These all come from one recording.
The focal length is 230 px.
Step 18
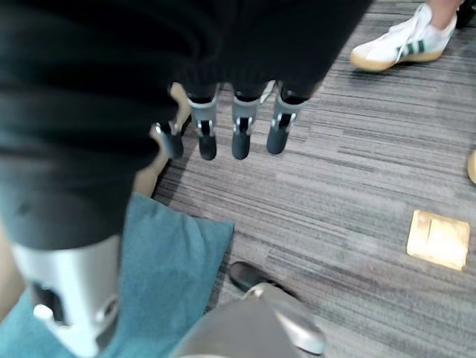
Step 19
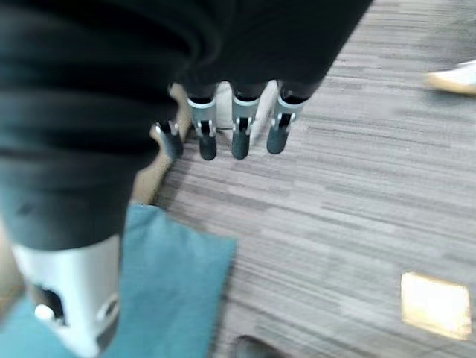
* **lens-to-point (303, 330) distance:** 20.3 inches.
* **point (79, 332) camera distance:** 2.6 inches.
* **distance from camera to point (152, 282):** 16.0 inches.
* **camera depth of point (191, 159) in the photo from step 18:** 30.8 inches.
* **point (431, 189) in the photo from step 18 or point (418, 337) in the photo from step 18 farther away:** Point (431, 189) in the photo from step 18.
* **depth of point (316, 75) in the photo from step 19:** 3.4 inches.
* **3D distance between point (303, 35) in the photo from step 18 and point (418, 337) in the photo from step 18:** 25.9 inches.
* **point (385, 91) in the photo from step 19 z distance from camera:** 31.4 inches.
